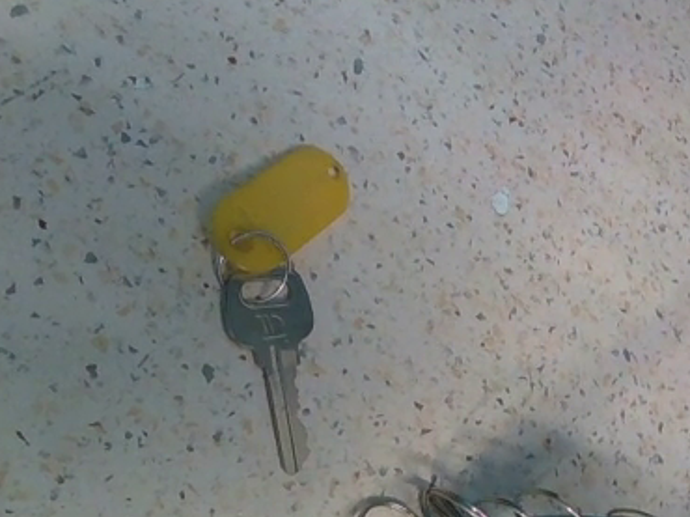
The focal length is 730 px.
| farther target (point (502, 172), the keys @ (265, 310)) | Point (502, 172) |
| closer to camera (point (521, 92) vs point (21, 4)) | Point (21, 4) |
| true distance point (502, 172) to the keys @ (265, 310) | 10.3 centimeters |
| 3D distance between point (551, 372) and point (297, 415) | 9.4 centimeters |
